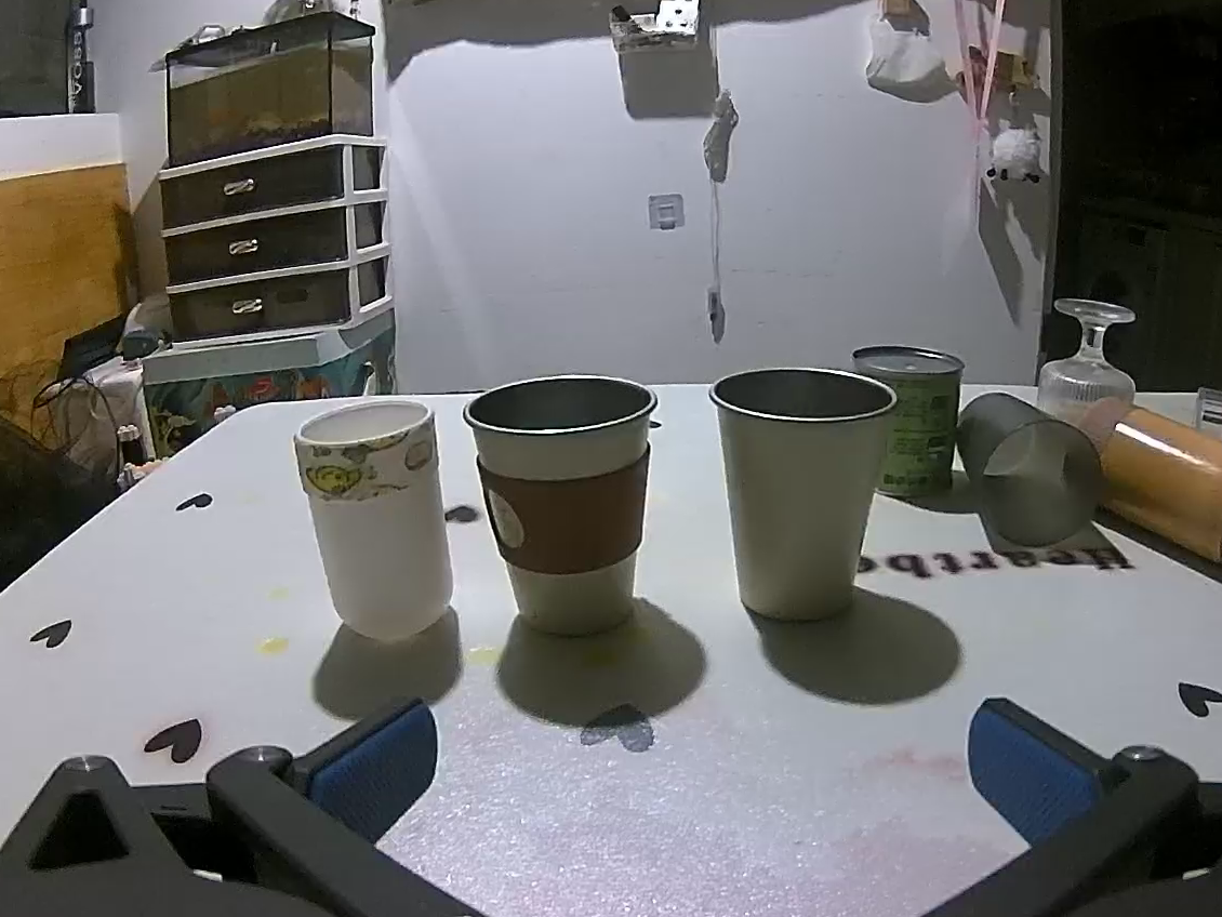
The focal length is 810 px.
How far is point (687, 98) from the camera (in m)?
1.125
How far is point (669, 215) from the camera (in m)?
1.210
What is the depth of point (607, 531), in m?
0.333
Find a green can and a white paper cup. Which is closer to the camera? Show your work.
Green can: pixel (922, 379), depth ≈ 46.5 cm
White paper cup: pixel (802, 437), depth ≈ 31.7 cm
Compare the depths: 31.7 < 46.5
Answer: white paper cup
